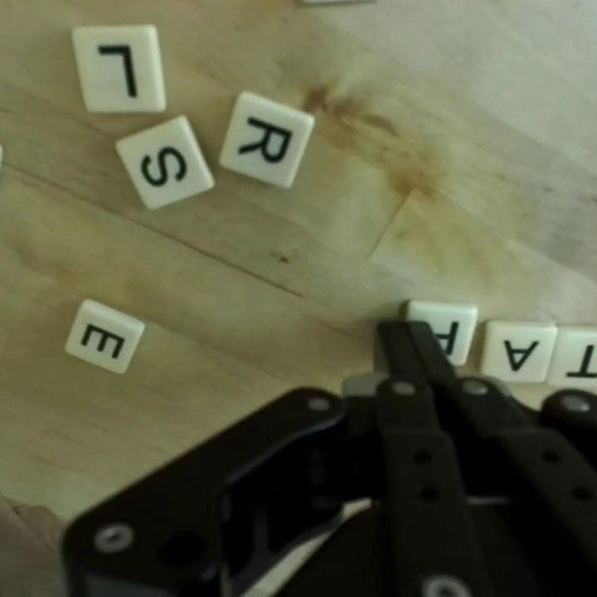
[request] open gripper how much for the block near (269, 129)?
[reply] About 19 mm.
